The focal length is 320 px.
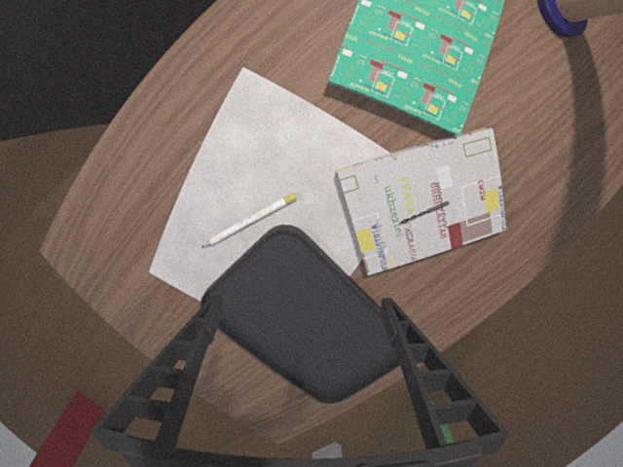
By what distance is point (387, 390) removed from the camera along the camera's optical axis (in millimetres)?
1541

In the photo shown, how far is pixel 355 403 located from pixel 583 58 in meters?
0.679

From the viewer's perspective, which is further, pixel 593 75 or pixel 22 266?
pixel 22 266

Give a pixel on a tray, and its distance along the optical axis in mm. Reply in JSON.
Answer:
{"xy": [304, 316], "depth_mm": 445}

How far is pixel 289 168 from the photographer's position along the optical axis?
0.375 metres

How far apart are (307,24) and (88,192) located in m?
0.366

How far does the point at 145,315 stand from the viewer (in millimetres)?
454

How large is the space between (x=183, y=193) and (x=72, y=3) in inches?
17.34

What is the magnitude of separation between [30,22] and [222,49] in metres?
0.383

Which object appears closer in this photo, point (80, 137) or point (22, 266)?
point (80, 137)

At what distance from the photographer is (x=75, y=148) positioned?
1092 millimetres

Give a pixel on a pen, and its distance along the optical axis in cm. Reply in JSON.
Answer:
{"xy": [251, 219], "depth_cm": 38.8}

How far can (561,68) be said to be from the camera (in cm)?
31.7

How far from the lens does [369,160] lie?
0.367 metres

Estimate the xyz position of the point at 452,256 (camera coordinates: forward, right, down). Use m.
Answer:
(0.417, 0.193, 0.031)

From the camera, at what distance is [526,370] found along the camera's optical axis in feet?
5.047

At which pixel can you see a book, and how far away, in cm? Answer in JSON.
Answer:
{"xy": [421, 190], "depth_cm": 36.5}

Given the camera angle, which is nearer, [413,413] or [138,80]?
[138,80]

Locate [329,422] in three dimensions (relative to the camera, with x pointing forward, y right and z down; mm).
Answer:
(1637, 103, 1084)

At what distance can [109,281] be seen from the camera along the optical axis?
434 mm
